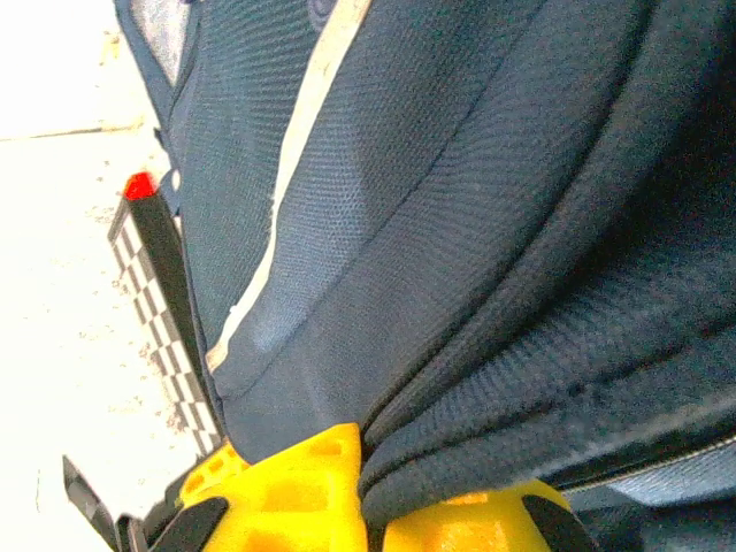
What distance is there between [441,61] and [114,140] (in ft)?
2.23

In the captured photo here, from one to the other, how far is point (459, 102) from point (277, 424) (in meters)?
0.13

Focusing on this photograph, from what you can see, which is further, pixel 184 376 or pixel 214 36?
pixel 184 376

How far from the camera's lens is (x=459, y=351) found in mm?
71

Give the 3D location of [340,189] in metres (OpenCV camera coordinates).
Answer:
(-0.007, -0.020, 0.104)

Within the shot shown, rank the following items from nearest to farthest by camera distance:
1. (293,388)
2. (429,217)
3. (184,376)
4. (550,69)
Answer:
(550,69)
(429,217)
(293,388)
(184,376)

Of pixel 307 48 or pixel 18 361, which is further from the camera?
pixel 18 361

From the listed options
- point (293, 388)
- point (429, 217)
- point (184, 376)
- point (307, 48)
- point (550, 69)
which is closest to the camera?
point (550, 69)

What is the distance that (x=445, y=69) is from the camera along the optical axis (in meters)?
0.08

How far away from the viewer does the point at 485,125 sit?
0.07m

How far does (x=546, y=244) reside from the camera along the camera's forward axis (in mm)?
63

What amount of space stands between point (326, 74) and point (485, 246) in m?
0.06

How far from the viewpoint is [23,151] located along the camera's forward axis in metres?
0.65

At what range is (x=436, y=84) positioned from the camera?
7.9 cm

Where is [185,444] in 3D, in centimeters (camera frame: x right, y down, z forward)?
(-28.0, 25.6, 68.1)

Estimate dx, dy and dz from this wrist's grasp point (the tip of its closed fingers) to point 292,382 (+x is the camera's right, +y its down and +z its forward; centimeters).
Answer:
(-2.6, -0.1, 5.5)

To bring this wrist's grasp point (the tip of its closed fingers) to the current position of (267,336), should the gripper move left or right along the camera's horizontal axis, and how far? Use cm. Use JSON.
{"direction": "left", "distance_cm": 3.7}

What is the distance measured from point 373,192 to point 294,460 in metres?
0.06

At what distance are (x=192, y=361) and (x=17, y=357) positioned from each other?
0.28 m

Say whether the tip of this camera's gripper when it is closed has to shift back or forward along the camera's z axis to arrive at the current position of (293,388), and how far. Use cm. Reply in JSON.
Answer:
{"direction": "forward", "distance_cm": 5.4}

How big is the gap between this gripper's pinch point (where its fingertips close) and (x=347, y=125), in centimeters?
6.8

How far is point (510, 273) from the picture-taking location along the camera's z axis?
0.07 metres

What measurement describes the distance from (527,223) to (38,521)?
0.21 m

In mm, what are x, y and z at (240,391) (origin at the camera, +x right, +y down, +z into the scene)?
(-54, 49, 189)

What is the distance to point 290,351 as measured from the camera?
14.6 centimetres

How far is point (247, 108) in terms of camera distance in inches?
5.76

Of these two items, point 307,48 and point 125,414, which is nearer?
point 307,48
